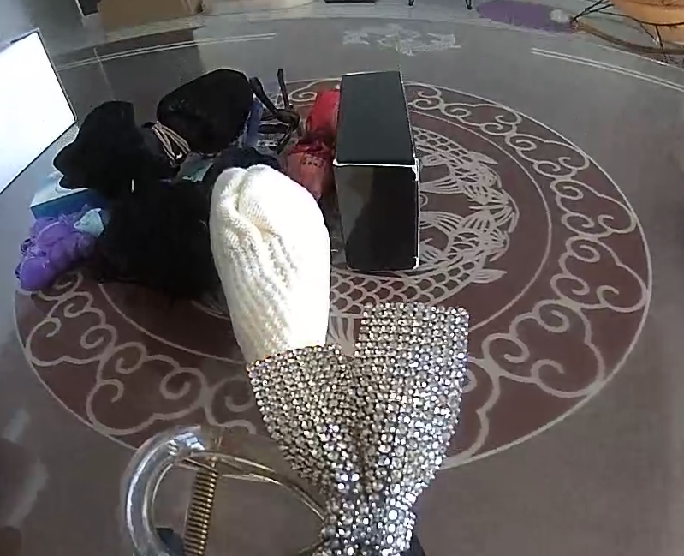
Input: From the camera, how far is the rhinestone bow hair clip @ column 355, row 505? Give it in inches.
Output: 3.7
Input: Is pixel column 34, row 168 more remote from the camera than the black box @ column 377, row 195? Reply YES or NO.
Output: YES
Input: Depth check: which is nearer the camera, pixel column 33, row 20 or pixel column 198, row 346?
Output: pixel column 198, row 346
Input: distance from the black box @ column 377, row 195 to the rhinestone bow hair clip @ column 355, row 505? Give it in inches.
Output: 5.6
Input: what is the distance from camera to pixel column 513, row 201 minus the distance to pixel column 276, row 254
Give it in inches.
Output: 3.5
